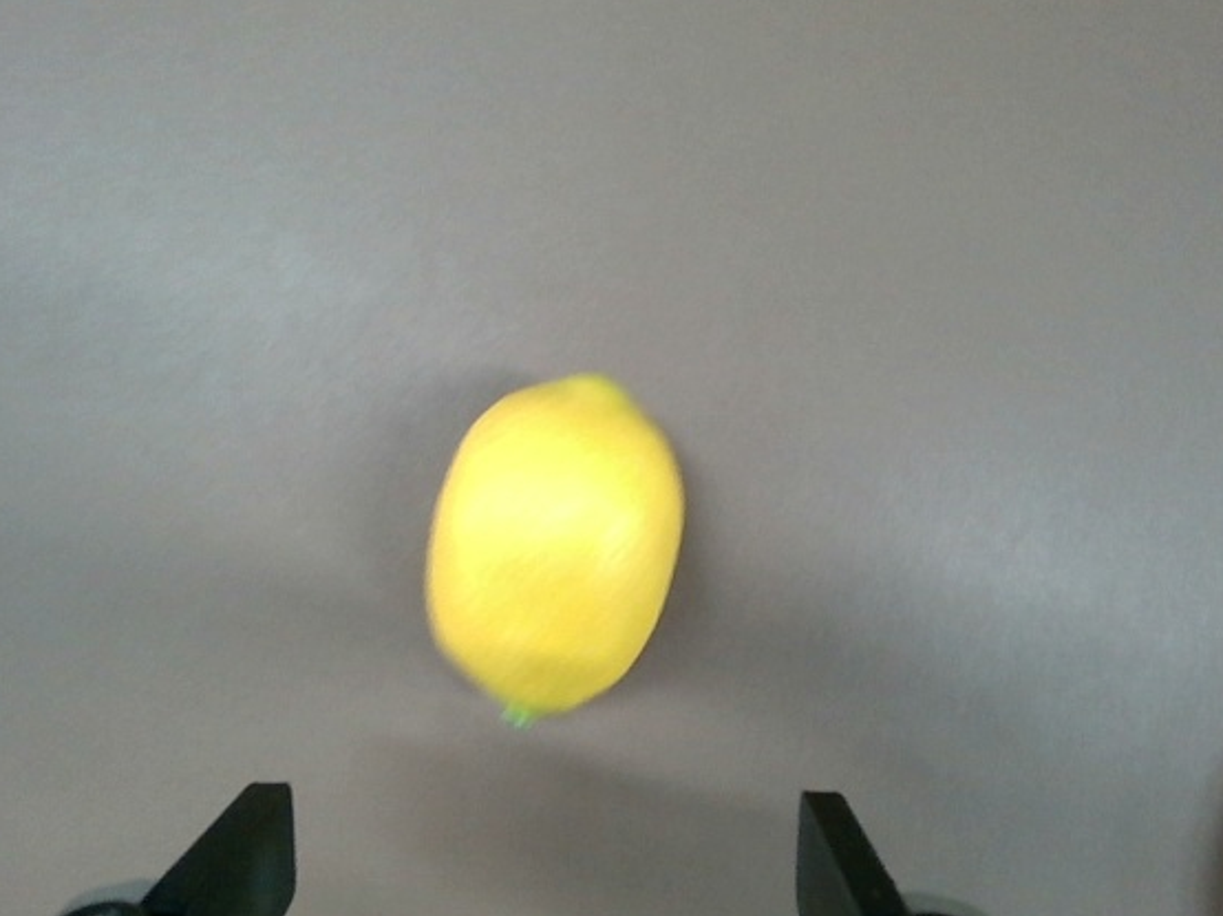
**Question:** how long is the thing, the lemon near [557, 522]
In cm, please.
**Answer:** Maybe 8.4 centimeters.

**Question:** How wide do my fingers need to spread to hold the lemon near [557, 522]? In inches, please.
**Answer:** Around 2.3 inches across.

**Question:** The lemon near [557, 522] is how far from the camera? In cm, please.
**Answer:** I'd say 19.0 centimeters.

